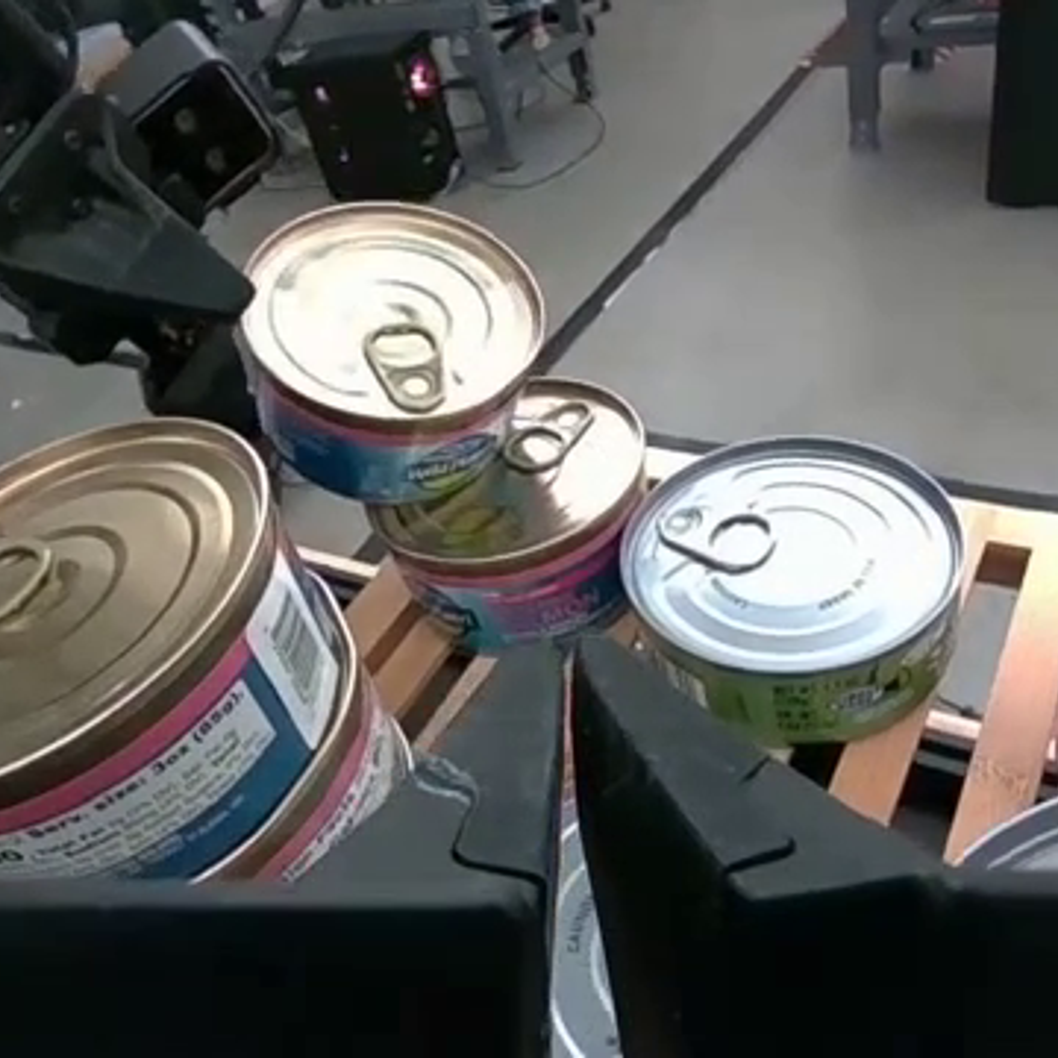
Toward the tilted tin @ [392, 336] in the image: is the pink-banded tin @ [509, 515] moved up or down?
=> up
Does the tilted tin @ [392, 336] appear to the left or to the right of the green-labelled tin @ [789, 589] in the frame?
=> left
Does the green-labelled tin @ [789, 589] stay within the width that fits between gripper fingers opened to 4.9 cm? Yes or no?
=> no
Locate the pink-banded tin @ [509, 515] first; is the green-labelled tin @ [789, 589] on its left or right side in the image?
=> right
